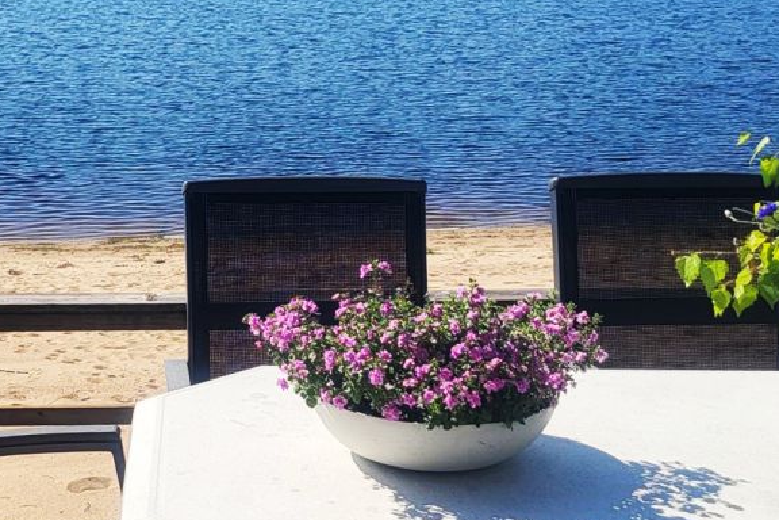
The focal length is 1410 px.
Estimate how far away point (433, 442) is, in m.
1.99
